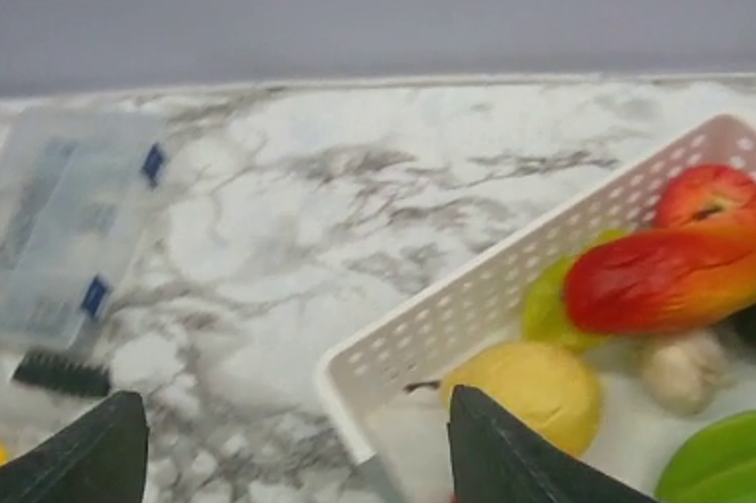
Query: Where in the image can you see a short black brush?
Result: (48,371)
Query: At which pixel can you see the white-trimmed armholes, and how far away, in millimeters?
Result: can't see any white-trimmed armholes
